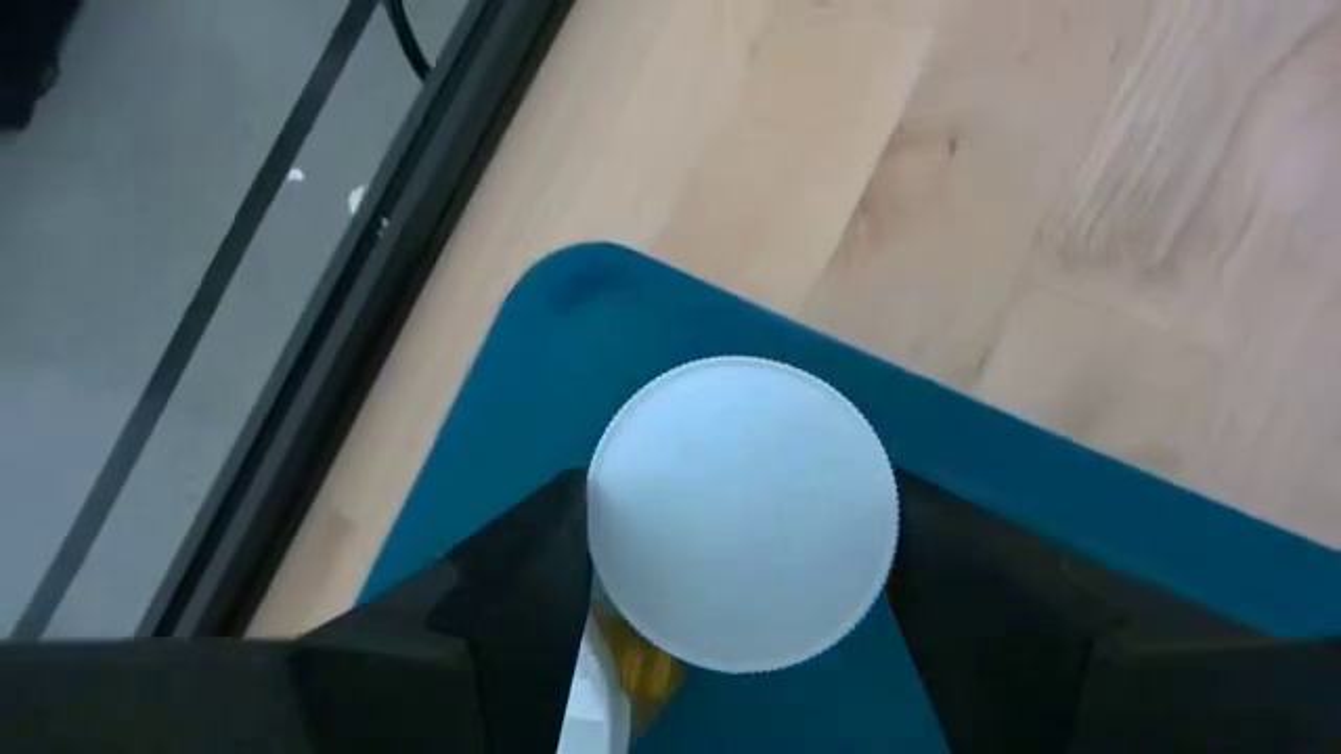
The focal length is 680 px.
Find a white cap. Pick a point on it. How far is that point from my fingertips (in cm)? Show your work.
Where the fingertips would meet: pixel (739, 502), depth ~ 11.0 cm
White cap: pixel (742, 495), depth ~ 9.6 cm
Ahead = object depth - fingertip depth = 9.6 - 11.0 = -1.4 cm
Right of the fingertips ~ -0.1 cm
Down from the fingertips ~ -0.3 cm
Straight-line distance = sqrt(ahead**2 + right**2 + down**2) = sqrt((-1.4)**2 + (-0.1)**2 + (-0.3)**2) = 1.4 cm
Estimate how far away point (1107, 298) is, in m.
0.162
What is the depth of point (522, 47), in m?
0.209
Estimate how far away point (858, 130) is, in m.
0.186
